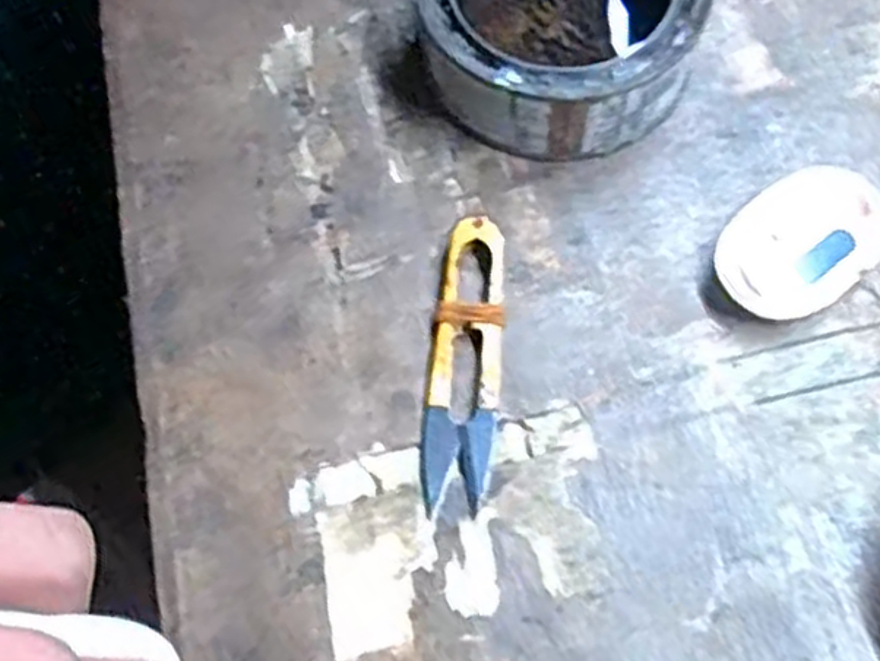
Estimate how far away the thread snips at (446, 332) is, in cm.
33.1
